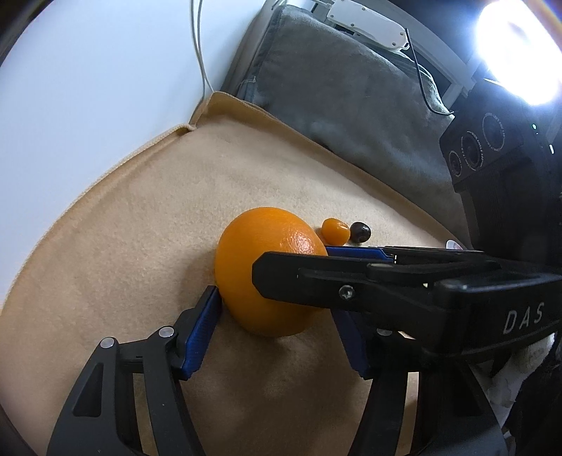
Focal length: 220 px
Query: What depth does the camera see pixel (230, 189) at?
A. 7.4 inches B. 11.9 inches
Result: A
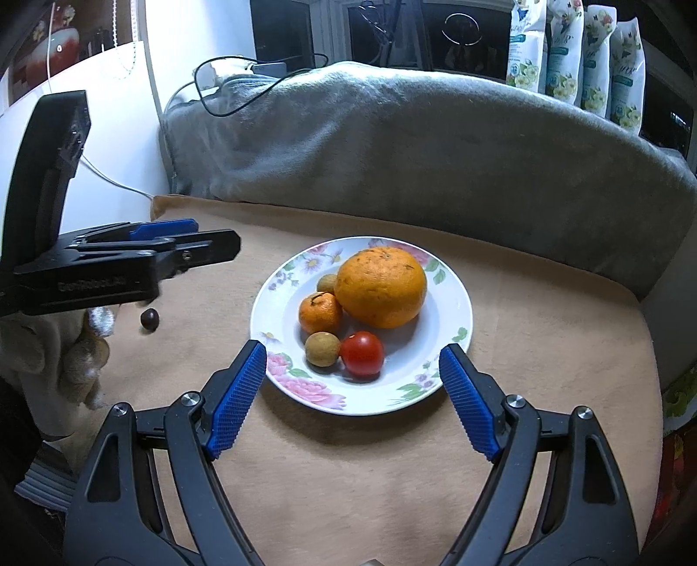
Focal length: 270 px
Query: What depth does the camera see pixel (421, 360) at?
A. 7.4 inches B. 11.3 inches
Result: A
